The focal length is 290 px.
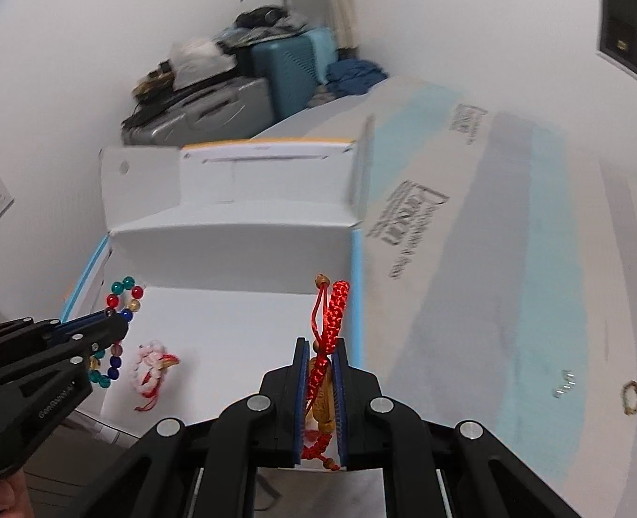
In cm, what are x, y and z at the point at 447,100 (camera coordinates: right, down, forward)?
(45.5, -57.4, 85.1)

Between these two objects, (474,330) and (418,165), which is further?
(418,165)

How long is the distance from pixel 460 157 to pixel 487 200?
184 mm

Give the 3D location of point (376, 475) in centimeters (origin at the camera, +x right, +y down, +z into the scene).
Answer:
(5.8, 21.8, 22.8)

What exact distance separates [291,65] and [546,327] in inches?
39.59

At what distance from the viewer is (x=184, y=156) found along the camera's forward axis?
1.664ft

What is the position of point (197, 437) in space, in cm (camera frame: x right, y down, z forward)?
(-3.3, 4.7, 6.2)

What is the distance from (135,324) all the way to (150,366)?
0.272 ft

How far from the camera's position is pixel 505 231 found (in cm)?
46.0

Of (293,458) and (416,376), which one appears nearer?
(293,458)

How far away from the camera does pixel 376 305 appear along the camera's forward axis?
36.9 centimetres

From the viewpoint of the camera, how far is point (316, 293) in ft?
1.252

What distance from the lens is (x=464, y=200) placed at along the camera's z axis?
52.4 cm

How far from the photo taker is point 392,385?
296mm

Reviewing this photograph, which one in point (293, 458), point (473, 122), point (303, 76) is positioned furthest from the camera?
point (303, 76)

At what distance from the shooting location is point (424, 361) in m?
0.311

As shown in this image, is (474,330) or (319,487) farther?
(474,330)

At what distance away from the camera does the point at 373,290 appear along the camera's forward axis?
0.386 metres

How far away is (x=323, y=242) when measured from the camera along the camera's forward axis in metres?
0.319

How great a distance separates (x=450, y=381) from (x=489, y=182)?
49.4 centimetres

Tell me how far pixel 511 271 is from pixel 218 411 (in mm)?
469

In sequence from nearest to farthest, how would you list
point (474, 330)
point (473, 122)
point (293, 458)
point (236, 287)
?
point (293, 458) → point (474, 330) → point (236, 287) → point (473, 122)

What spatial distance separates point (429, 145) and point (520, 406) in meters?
0.641
